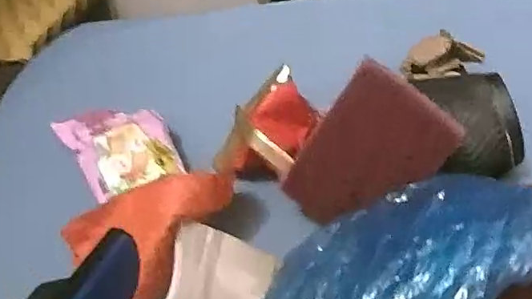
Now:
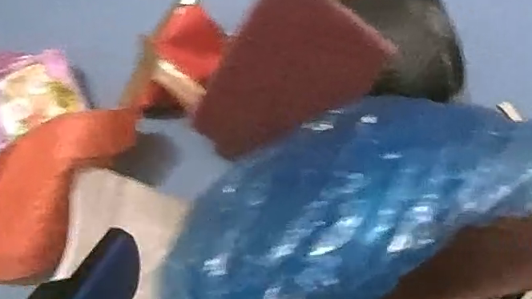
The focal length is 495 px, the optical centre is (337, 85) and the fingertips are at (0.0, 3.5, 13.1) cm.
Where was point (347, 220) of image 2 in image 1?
[420, 276]
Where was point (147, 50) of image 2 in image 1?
[241, 119]
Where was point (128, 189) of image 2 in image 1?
[224, 242]
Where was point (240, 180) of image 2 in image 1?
[328, 241]
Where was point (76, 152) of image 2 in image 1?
[179, 209]
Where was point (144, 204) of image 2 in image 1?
[238, 256]
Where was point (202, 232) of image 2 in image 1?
[293, 282]
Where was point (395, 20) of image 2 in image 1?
[464, 102]
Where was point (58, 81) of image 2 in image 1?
[155, 141]
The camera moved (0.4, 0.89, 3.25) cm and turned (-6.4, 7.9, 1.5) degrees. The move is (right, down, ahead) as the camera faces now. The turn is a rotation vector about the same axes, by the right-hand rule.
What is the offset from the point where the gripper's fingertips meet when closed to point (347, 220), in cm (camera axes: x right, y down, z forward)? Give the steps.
Match in image 1: (420, 276)
Lens distortion: too large to triangulate
Depth by eye ≈ 11.8 cm
Right of the camera = (x − centre x) × depth / focal length = (347 − 337) × 11.8 / 495 = 0.2 cm
Down from the camera = (y − centre y) × depth / focal length = (220 − 85) × 11.8 / 495 = 3.2 cm
From the fingertips = (right, down, depth) − fingertips = (0.2, 3.2, 11.8) − (0.0, 3.5, 13.1) = (0.2, -0.3, -1.3) cm
Between the fingers? yes
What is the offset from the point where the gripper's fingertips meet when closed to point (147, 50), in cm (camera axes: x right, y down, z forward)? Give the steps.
Match in image 1: (241, 119)
Lens distortion: too large to triangulate
Depth by eye ≈ 23.2 cm
Right of the camera ≈ -9.4 cm
Down from the camera ≈ -1.7 cm
From the fingertips = (right, down, depth) − fingertips = (-9.4, -1.7, 23.2) − (0.0, 3.5, 13.1) = (-9.4, -5.2, 10.1) cm
Between the fingers? no
